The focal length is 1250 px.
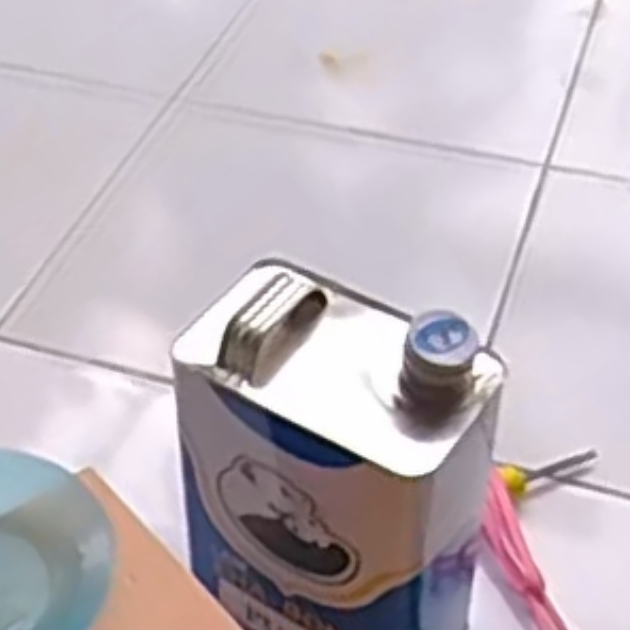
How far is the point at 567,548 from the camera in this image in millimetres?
1054

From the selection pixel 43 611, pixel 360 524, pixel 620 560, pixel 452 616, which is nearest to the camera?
pixel 43 611

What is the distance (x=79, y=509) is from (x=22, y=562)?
0.035m

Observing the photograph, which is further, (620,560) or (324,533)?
(620,560)

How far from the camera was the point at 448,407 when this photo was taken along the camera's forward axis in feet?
2.211

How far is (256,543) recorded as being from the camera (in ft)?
2.448

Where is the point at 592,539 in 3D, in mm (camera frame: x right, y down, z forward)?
(218, 176, 1021)

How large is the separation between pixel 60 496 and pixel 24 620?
5.8 centimetres

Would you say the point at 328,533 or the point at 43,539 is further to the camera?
the point at 328,533

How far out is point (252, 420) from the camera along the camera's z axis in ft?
2.232

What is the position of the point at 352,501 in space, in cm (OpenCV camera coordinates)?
(1.9, 9.8, 67.3)

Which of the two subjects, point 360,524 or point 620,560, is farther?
point 620,560

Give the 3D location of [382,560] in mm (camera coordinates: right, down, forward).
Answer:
(35, 131, 686)

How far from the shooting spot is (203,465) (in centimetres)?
73.5

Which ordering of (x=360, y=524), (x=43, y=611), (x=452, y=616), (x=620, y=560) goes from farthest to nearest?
(x=620, y=560) → (x=452, y=616) → (x=360, y=524) → (x=43, y=611)

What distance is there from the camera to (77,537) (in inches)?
22.64

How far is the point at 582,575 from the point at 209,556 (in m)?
0.391

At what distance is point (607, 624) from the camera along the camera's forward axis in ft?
3.495

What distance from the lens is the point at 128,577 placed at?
56.5 cm

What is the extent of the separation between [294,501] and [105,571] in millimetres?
161

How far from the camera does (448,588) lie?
0.810 m

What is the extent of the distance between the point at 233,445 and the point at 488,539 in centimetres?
24.3

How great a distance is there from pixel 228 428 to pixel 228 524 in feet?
0.280
